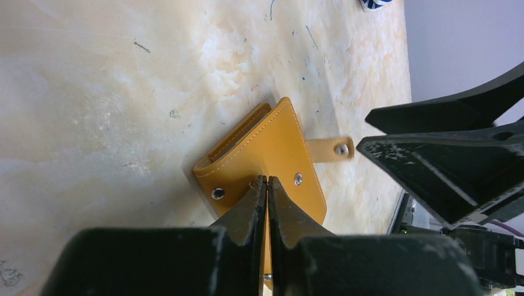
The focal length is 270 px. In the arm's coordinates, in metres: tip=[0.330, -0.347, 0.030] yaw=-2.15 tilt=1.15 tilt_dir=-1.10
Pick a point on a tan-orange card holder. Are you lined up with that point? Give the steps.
Tan-orange card holder: at (264, 148)
Where the gripper would land if lowered straight down: (241, 180)
Offset right in the image ≈ 0.003 m
Offset up in the image ≈ 0.020 m
Image right, in the arm's axes = (cos(yaw), sin(yaw)) = (cos(-2.15), sin(-2.15)) = (-0.547, -0.837)
Image up, in the arm's axes = (-sin(yaw), cos(yaw)) = (0.837, -0.547)
Move = offset right × image right + offset up × image up = 0.003 × (-0.547, -0.837) + 0.020 × (0.837, -0.547) = (0.015, -0.013) m
Target = tip + move = (0.330, -0.347) + (0.015, -0.013) = (0.345, -0.360) m
Length of the move = √(0.015² + (-0.013)²) = 0.01985 m
Lined up (within 0.02 m)? 0.01985 < 0.02, so yes
